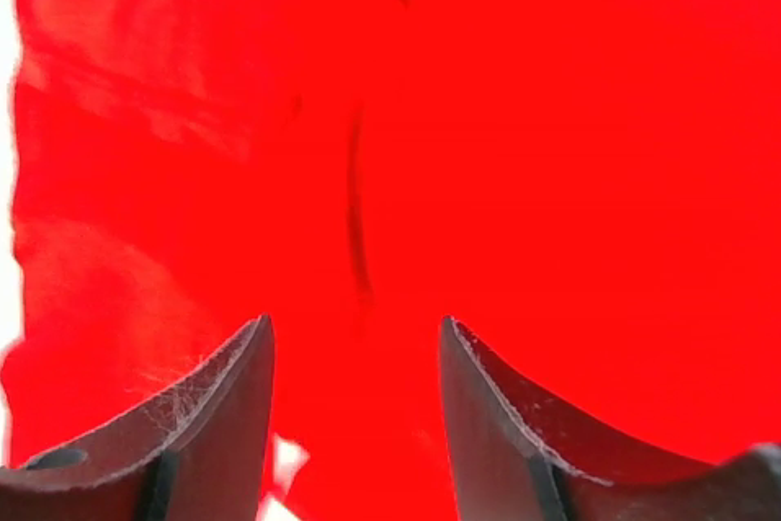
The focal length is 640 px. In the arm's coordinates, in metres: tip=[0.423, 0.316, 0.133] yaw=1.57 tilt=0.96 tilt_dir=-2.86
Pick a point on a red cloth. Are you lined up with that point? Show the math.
Red cloth: pixel (559, 103)
Spot straight below the gripper: (462, 311)
Gap right in the image: about 0.039 m
Gap up in the image: about 0.077 m
Image right, in the arm's axes = (cos(yaw), sin(yaw)) = (cos(1.57), sin(1.57)) = (0.001, 1.000)
Image up, in the arm's axes = (-sin(yaw), cos(yaw)) = (-1.000, 0.001)
Move = gap right * image right + gap up * image up = 0.039 * (0.001, 1.000) + 0.077 * (-1.000, 0.001) = (-0.077, 0.039) m
New position = tip + move = (0.423, 0.316) + (-0.077, 0.039) = (0.346, 0.355) m
Length of the move = sqrt((-0.077)^2 + 0.039^2) = 0.086 m
Lined up (within 0.02 m)? 0.086 >= 0.02, so no
